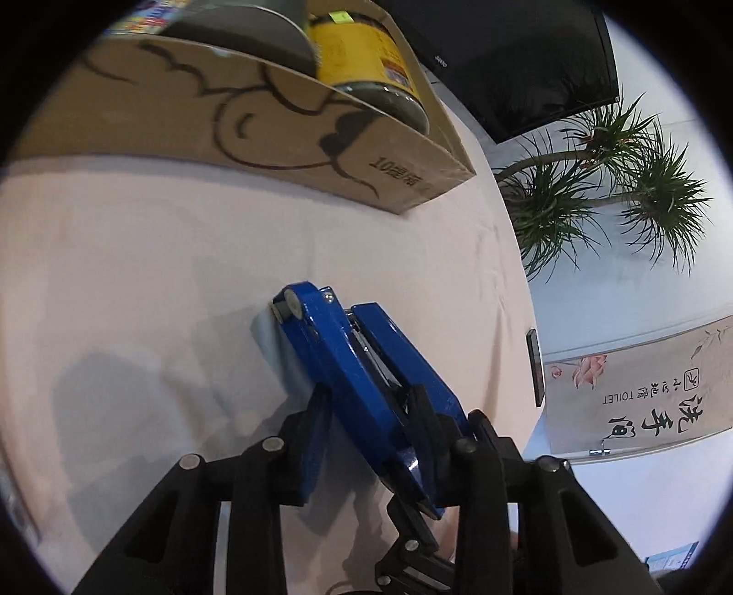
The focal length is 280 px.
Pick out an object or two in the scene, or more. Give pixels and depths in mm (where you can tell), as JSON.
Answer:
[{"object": "potted plant", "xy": [595, 192], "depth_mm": 986}, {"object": "cardboard box", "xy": [274, 119], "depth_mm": 98}, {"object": "grey can", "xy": [247, 32]}, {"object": "thin dark slab", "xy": [533, 366], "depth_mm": 486}, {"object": "yellow-labelled jar", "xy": [361, 50]}, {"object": "blue stapler", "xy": [347, 366], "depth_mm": 115}]

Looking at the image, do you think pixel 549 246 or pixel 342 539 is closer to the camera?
pixel 342 539

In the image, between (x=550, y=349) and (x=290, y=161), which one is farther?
(x=550, y=349)

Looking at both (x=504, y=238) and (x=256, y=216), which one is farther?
(x=504, y=238)

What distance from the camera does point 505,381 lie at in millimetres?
347

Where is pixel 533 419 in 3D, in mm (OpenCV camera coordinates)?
(314, 202, 446)

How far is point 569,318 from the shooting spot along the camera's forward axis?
137.8 centimetres

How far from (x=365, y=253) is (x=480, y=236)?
0.28 metres

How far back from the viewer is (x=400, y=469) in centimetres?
10.5

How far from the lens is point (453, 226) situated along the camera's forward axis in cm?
32.0

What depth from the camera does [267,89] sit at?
0.08m

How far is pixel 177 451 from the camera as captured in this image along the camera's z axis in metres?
0.08

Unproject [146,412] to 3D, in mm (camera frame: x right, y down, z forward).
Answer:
(-82, 37, 75)

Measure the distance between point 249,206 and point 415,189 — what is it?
117 millimetres

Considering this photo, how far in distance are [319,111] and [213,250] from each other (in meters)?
0.08

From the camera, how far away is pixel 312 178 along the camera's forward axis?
0.496 feet

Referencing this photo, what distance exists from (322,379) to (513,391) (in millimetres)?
355

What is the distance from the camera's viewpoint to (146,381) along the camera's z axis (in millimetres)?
79
